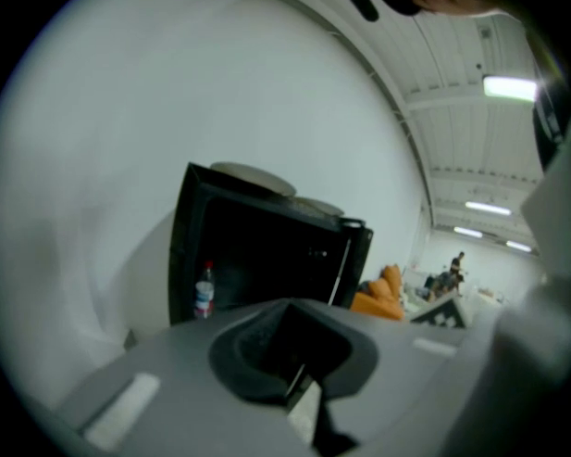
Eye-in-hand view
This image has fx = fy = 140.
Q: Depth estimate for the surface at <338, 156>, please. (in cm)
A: 75.1 cm.
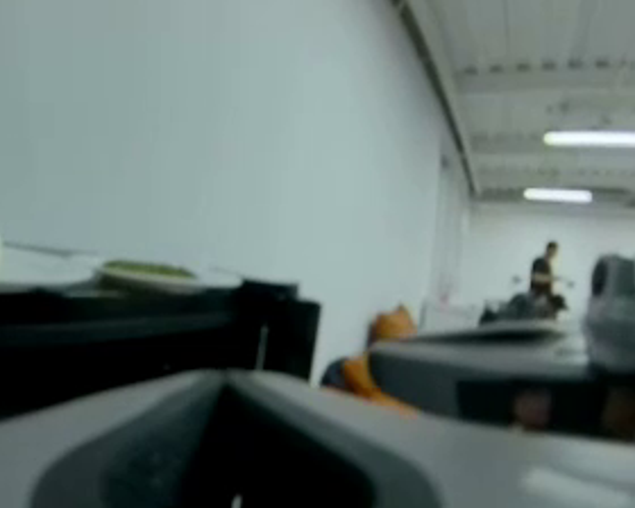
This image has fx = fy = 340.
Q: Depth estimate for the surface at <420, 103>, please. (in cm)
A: 258.5 cm.
